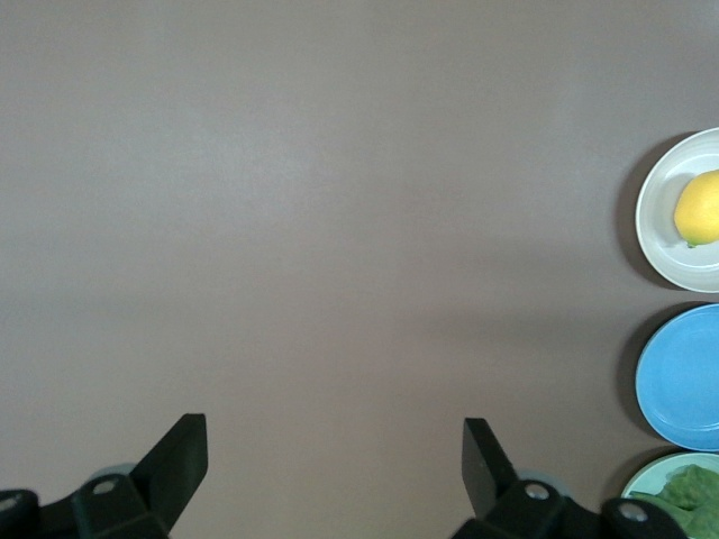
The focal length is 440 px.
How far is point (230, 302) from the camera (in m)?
0.589
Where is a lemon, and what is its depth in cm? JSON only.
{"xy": [699, 208], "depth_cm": 48.9}
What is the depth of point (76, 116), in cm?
56.1
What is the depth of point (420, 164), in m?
0.550
